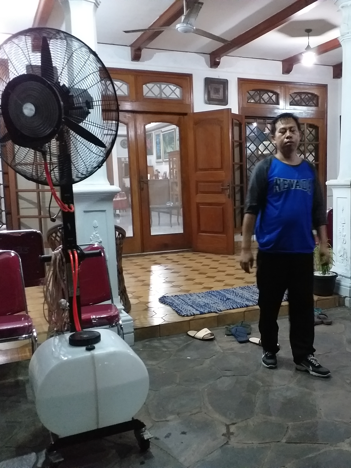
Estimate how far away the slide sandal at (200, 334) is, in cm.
387.8
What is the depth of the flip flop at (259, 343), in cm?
363.4
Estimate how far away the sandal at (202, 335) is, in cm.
387.8
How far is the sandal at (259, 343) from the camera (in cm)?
363.4
